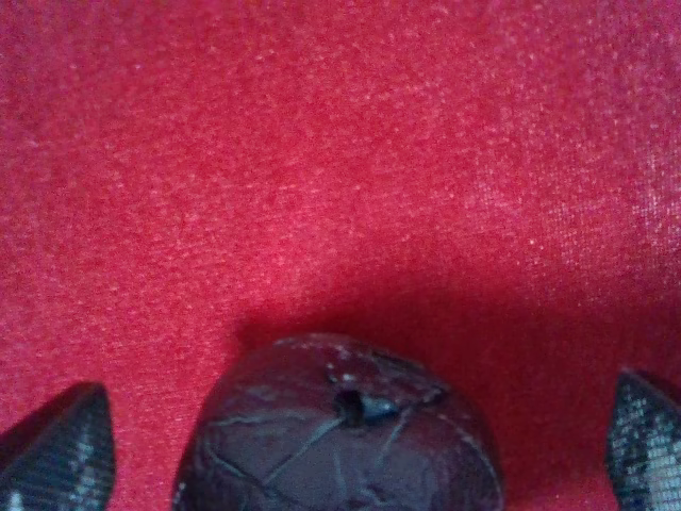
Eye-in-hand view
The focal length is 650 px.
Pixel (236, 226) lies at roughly fourteen centimetres from the camera.
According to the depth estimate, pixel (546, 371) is fourteen centimetres from the camera.
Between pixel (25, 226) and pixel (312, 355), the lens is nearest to pixel (312, 355).
